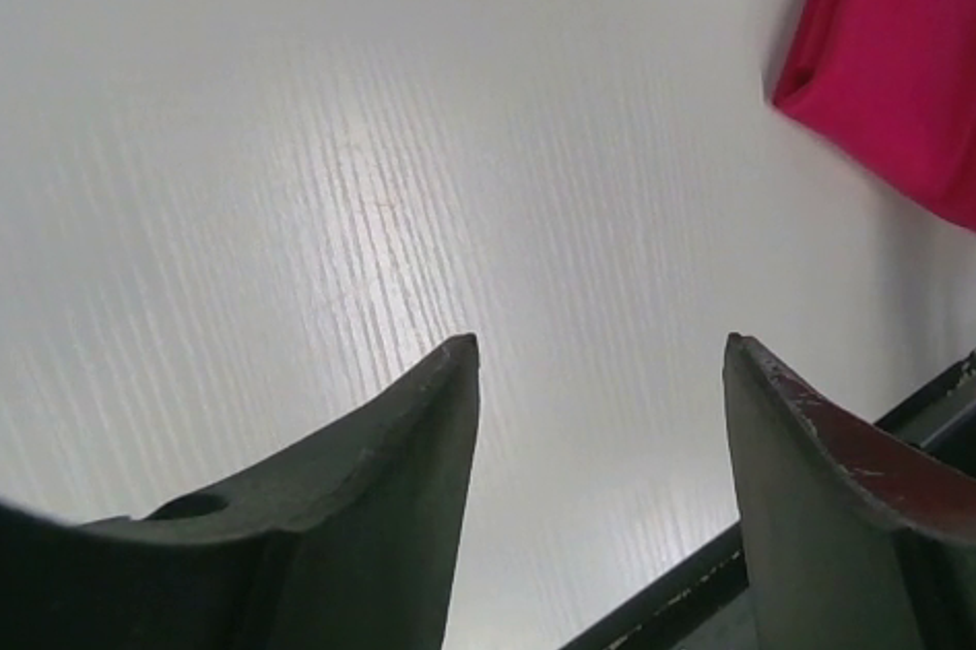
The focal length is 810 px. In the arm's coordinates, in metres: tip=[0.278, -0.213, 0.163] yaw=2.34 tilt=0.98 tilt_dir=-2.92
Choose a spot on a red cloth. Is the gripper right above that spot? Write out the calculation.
Red cloth: pixel (954, 58)
Where the gripper would land: (328, 271)
Offset right in the picture ≈ 0.346 m
Offset up in the picture ≈ 0.095 m
Picture right, in the arm's axes = (cos(yaw), sin(yaw)) = (cos(2.34), sin(2.34)) = (-0.696, 0.718)
Picture up, in the arm's axes = (-sin(yaw), cos(yaw)) = (-0.718, -0.696)
Move = offset right × picture right + offset up × picture up = 0.346 × (-0.696, 0.718) + 0.095 × (-0.718, -0.696) = (-0.309, 0.182) m
Target = tip + move = (0.278, -0.213) + (-0.309, 0.182) = (-0.031, -0.031) m
Distance to move = √((-0.309)² + 0.182²) = 0.359 m
Lined up (within 0.02 m)? 0.359 ≥ 0.02, so no
